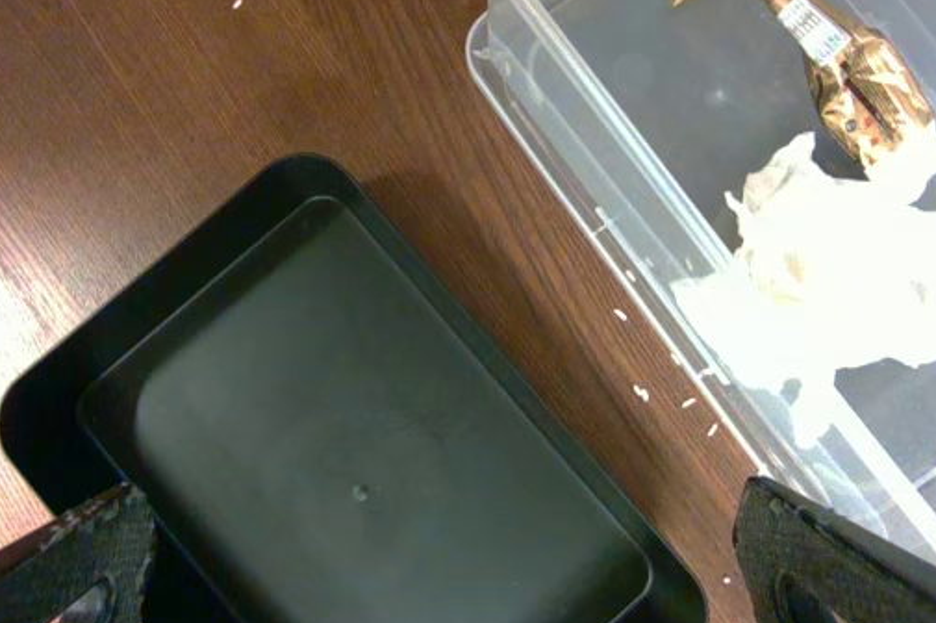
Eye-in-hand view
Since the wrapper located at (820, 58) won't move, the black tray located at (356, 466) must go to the right in the image to meet it.
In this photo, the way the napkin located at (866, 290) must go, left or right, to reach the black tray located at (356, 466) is left.
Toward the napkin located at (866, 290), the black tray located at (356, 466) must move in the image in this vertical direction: up.
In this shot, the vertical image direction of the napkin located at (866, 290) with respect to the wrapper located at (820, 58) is down.
